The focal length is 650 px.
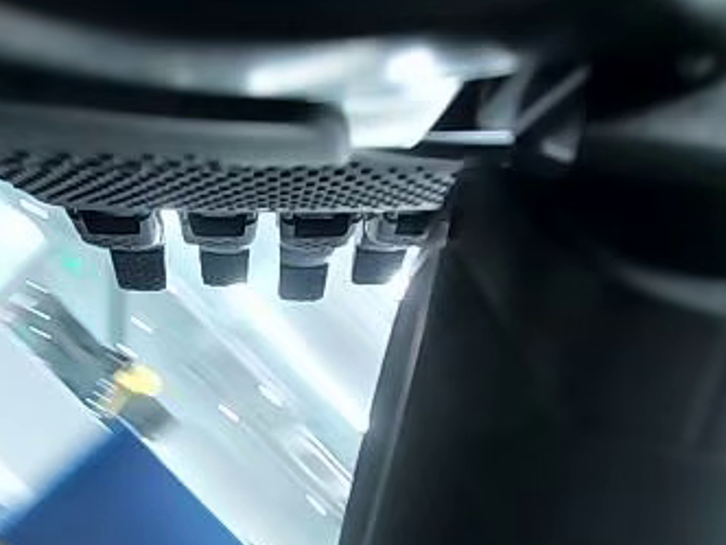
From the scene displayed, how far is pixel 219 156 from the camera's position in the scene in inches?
2.57

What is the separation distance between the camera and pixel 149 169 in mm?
71

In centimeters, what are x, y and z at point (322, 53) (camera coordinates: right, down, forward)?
(-0.3, -1.5, 5.1)

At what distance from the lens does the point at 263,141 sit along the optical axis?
0.062m

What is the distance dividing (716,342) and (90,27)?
49 millimetres

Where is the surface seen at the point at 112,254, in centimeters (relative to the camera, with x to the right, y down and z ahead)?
(-5.5, -0.4, 14.3)

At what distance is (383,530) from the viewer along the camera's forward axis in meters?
0.060

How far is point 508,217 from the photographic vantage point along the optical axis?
0.178ft

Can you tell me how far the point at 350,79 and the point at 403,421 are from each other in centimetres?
2.9

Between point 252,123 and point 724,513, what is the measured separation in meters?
0.048

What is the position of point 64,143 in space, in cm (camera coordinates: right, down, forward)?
(-2.8, -1.2, 6.2)

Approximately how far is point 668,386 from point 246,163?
43 millimetres

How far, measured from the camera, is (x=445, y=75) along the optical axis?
55 millimetres

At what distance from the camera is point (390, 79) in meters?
0.055

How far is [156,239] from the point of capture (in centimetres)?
14.4

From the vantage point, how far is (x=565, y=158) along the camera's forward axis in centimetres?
5.5

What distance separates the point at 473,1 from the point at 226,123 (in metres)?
0.021
